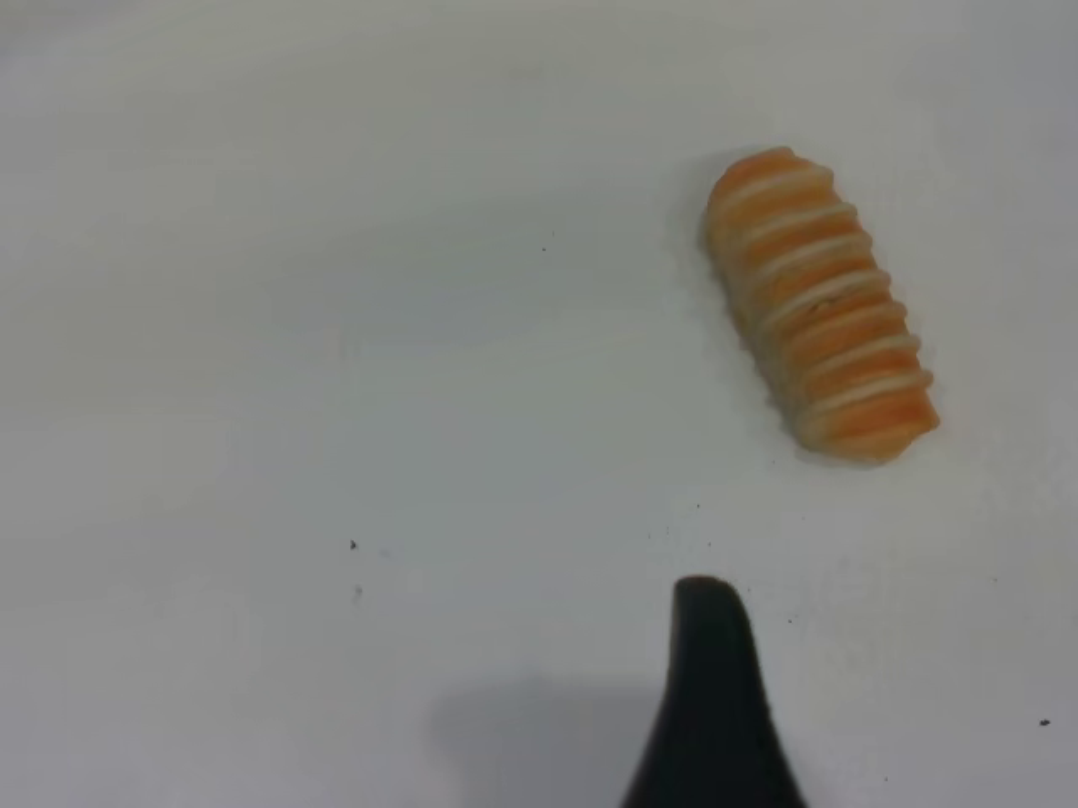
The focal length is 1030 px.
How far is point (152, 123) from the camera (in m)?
0.518
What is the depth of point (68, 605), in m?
0.454
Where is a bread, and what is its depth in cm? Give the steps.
Pixel: (821, 329)
Endpoints: (742, 159), (889, 458)
Size in pixels = sqrt((889 - 742)^2 + (458 - 159)^2) = 333 px
Real size ≈ 14.7 cm
Depth = focal length * real size / size in pixels = 1030 * 14.7 / 333 = 45.5 cm
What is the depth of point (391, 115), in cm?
51.3
